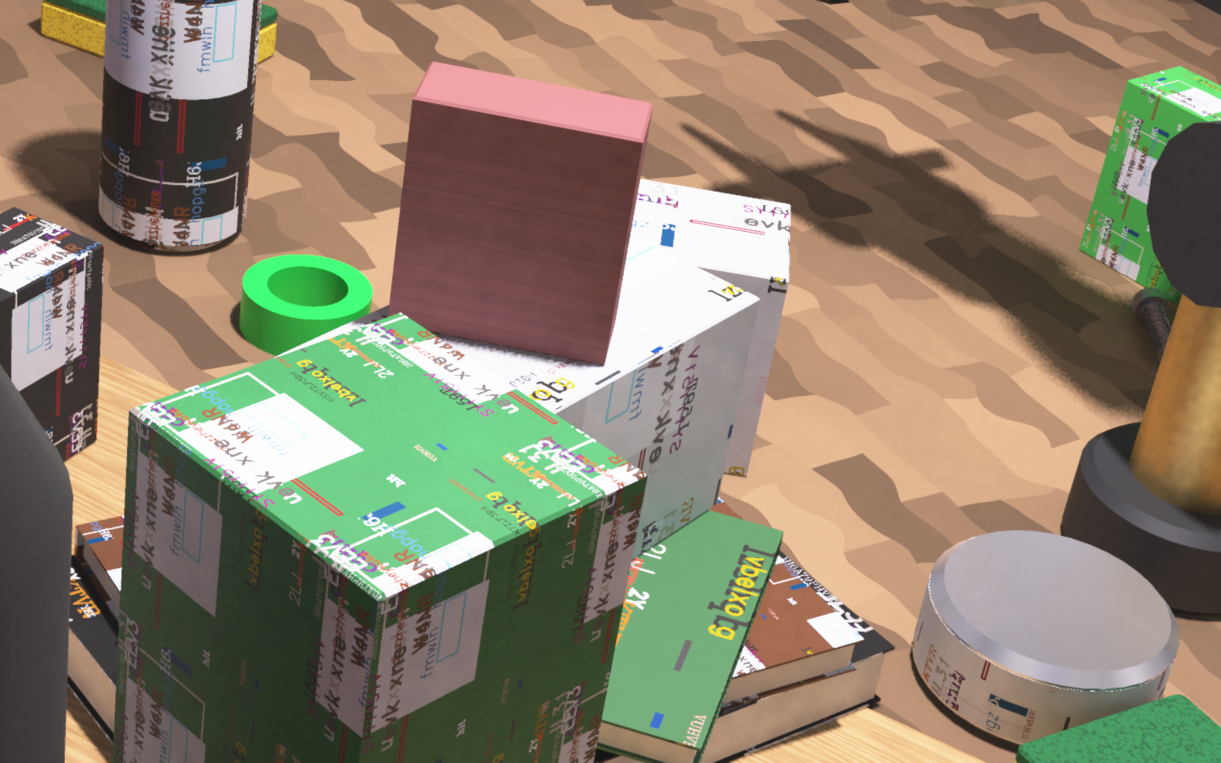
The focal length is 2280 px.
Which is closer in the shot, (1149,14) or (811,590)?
(811,590)

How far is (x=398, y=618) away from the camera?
0.427m

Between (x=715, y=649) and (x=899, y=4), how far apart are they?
701 mm

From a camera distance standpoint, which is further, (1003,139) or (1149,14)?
(1149,14)

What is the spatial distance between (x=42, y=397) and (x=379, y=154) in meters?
0.307

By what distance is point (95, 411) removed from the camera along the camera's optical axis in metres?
0.809

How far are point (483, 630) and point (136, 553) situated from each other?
7.9cm

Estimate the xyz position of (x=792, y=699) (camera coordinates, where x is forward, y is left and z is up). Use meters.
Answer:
(0.726, -0.058, -0.101)

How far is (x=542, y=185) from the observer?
63.8cm

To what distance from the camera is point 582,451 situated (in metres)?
0.471

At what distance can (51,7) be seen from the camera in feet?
3.584

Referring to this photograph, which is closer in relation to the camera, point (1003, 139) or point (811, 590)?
point (811, 590)

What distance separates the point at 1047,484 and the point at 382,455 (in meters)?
0.484

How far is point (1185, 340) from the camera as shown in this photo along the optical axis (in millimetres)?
804

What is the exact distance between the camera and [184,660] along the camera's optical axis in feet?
1.555

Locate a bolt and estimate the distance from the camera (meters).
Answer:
(1153, 317), 1.001 meters

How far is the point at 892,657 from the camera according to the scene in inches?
30.76

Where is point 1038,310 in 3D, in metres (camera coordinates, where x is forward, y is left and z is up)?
(1.015, -0.190, 0.032)
